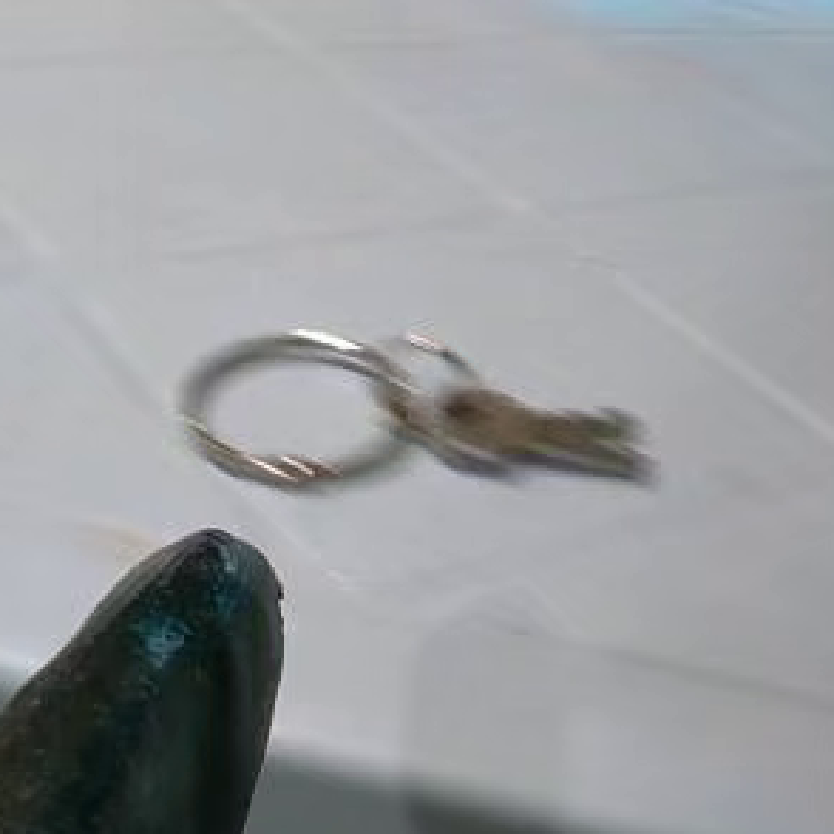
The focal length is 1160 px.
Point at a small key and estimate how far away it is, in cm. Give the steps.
Pixel: (483, 432)
Endpoints: (429, 419), (645, 455)
Apparent span = √((645 - 429)² + (455 - 419)²) = 219 px
Physical span ≈ 4.5 cm
Distance from the camera = focal length × physical span / apparent span = 1160 × 4.5 / 219 = 23.8 cm
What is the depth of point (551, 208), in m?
0.32
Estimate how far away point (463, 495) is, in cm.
22.0
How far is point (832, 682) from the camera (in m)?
0.20
